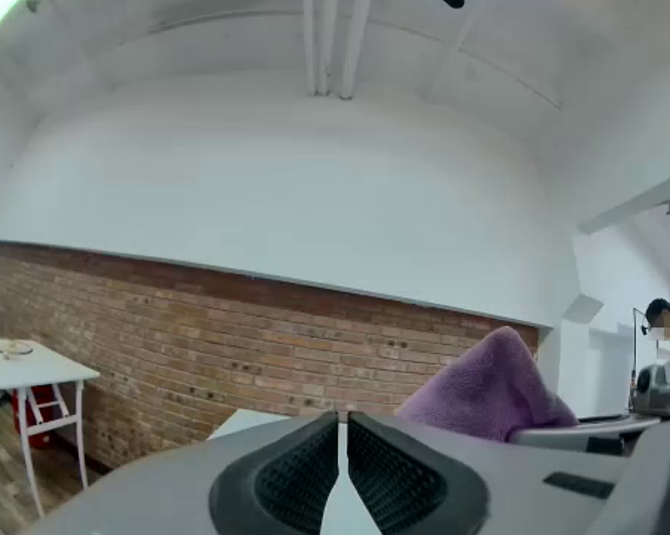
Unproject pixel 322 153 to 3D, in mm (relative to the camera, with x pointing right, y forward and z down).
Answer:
(-72, 1238, -656)

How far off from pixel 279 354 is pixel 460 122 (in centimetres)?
203.2

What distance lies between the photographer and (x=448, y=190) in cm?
125.4

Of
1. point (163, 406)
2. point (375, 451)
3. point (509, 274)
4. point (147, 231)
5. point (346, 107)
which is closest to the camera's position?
point (375, 451)

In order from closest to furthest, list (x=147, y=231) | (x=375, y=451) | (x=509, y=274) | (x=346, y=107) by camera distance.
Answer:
1. (x=375, y=451)
2. (x=147, y=231)
3. (x=509, y=274)
4. (x=346, y=107)

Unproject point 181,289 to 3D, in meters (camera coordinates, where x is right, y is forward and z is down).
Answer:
(-0.822, 1.065, 0.098)

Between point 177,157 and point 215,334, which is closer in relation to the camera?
point 215,334

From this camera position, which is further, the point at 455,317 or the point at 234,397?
the point at 455,317

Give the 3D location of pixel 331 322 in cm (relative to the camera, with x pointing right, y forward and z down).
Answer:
(-1.9, 110.1, 27.6)

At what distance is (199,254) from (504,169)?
6.729 feet

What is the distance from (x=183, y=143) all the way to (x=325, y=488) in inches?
67.90

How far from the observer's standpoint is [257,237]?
1052mm

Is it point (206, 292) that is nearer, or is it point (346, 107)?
point (206, 292)

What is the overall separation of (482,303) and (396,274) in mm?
526

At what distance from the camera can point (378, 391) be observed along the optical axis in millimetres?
1006

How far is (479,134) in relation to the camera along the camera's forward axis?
1.458 metres

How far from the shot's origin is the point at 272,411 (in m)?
0.925

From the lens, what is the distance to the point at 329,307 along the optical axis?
1123 millimetres

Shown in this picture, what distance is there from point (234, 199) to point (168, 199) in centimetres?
40.3

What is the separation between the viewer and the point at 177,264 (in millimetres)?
1100

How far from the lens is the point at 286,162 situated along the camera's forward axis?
1198 mm

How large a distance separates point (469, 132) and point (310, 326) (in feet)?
5.847

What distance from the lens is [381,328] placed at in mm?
1117
